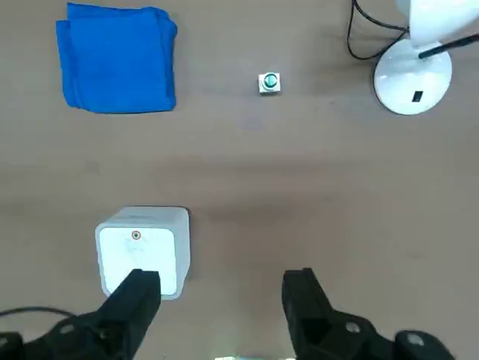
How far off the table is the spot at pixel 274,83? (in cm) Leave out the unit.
7.1
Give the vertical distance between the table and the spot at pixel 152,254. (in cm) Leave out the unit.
12.4
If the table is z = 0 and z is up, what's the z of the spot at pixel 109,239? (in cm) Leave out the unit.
12.5
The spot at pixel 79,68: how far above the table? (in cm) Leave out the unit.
2.8
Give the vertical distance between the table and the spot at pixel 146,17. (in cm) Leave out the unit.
3.2
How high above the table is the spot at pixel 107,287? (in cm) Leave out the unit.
12.6
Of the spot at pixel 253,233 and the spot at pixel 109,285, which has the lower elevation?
spot at pixel 253,233
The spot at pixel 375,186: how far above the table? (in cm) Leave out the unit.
0.0
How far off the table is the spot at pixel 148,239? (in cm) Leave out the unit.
12.4
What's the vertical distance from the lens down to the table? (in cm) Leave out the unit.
58.5
